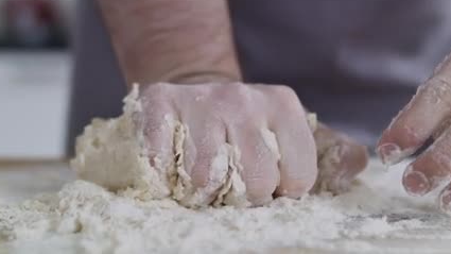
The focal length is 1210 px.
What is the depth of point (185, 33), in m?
0.688
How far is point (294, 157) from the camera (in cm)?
61.4
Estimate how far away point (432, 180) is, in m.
0.603
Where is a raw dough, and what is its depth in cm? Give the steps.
Pixel: (171, 179)
Endpoints: (75, 153), (347, 183)
Span in pixels = √((347 - 75)² + (183 - 153)²) = 274 px
True span ≈ 14.0 cm
Depth = focal length · true span / span in pixels = 1210 · 14.0 / 274 = 61.8 cm
